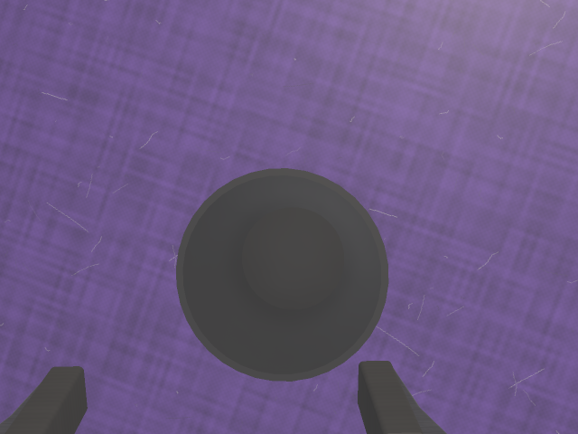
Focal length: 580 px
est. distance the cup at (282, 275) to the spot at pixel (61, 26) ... 190 mm
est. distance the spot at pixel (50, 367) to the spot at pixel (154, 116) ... 158 mm
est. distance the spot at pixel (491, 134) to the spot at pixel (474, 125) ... 10 mm
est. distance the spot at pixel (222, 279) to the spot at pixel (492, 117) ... 167 mm
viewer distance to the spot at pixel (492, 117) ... 316 mm
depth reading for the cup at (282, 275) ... 321 mm
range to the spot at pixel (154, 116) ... 329 mm
